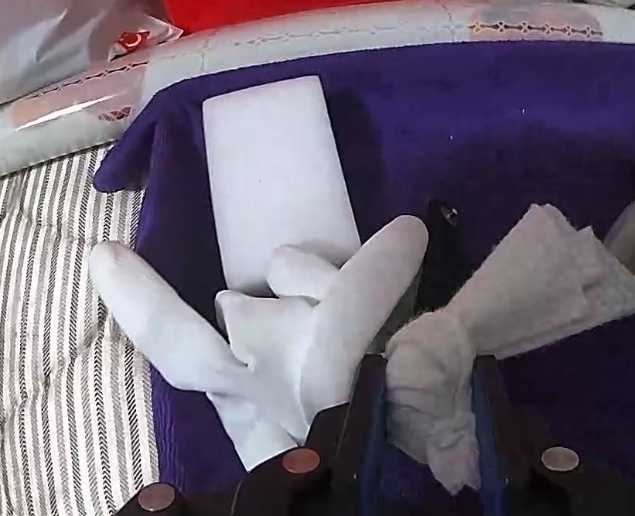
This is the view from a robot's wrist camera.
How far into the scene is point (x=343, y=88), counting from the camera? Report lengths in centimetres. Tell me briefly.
Looking through the camera, point (x=343, y=88) is about 21.2 centimetres away.

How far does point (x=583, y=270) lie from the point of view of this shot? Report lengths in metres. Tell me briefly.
The z-distance from the camera to point (x=583, y=270) is 0.126 metres.

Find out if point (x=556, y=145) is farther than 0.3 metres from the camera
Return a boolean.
false

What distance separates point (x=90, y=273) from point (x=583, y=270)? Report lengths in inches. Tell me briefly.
The vector from point (x=90, y=273) to point (x=583, y=270) has a length of 6.2 inches.

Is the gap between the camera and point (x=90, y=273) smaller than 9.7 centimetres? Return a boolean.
false

